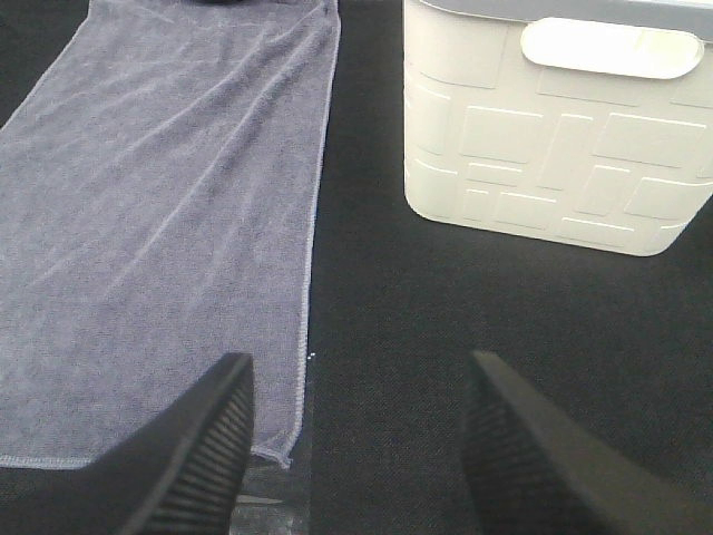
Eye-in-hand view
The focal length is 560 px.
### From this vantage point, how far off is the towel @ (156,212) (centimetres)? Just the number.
47

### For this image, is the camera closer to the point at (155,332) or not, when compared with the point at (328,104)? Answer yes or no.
Yes.

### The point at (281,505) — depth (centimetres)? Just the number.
33

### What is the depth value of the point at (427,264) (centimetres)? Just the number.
44

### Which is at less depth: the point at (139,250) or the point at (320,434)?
point at (320,434)

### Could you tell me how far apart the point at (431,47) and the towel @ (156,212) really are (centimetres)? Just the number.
27

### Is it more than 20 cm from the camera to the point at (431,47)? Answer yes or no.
Yes.

